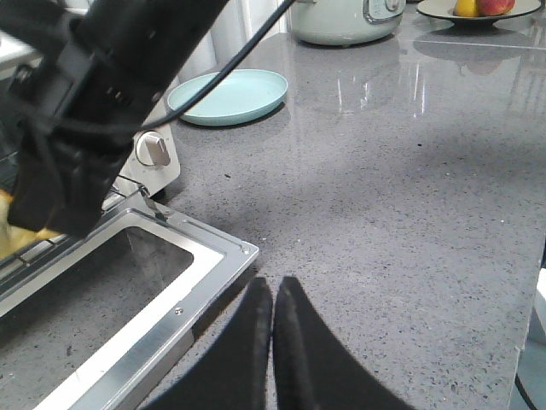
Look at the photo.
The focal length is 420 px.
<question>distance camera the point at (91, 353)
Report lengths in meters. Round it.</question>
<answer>0.33 meters</answer>
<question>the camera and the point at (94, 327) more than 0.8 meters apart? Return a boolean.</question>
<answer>false</answer>
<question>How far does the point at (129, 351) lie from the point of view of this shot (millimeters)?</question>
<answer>285 millimeters</answer>
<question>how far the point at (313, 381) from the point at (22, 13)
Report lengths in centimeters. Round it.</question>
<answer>22 centimeters</answer>
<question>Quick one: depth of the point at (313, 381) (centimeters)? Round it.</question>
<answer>7 centimeters</answer>
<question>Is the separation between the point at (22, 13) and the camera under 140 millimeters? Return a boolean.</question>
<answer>false</answer>
